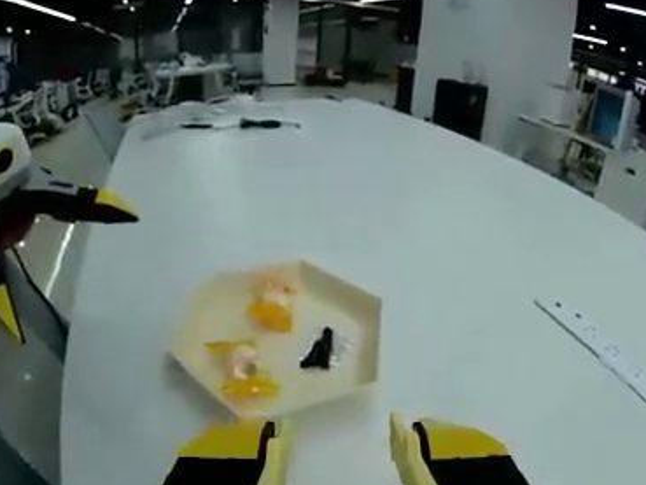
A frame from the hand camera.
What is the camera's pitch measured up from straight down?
approximately 60°
